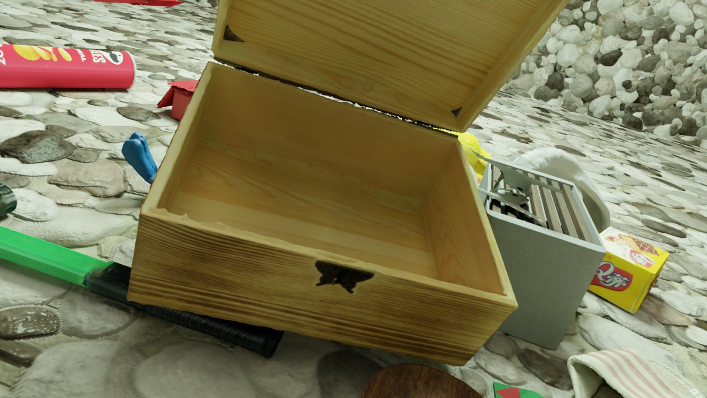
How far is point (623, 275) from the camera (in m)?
0.64
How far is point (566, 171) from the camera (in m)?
0.73
